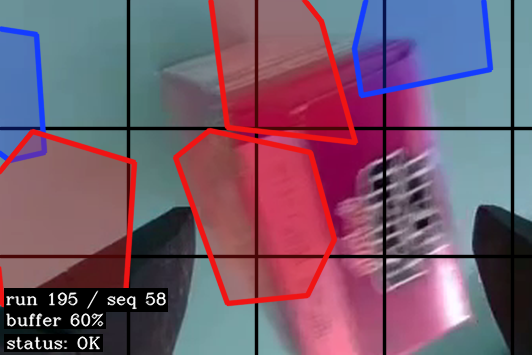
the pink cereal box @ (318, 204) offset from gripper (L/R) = left by 0.7cm
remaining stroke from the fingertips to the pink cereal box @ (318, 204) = 0.6cm
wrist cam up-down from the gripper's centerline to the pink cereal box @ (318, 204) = up by 0.5cm
